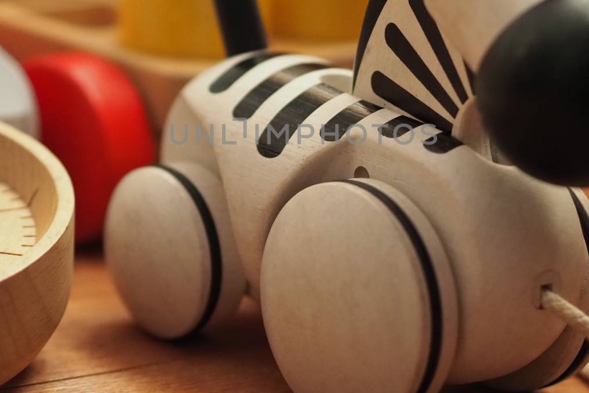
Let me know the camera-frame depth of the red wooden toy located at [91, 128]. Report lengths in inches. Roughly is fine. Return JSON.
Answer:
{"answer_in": 15}
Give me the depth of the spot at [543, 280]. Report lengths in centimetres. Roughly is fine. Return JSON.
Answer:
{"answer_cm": 29}
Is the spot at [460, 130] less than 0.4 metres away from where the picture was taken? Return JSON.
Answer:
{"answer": true}
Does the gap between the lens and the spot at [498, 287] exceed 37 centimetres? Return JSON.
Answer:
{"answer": false}
